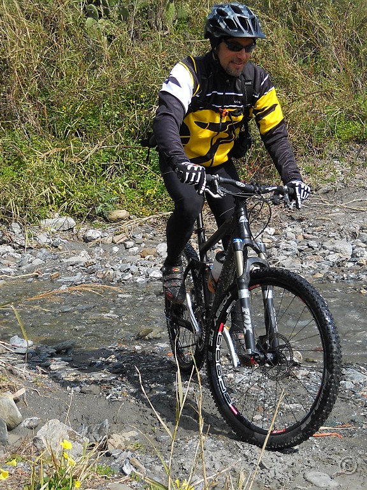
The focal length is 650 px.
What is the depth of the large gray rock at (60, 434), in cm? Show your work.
Edges: (38, 430), (81, 456)
Physical size ≈ 25.7 cm
Size in the image = √((81 - 38)² + (456 - 430)²) = 50 px
Depth = focal length × physical size / size in the image = 650 × 25.7 / 50 = 334.1 cm
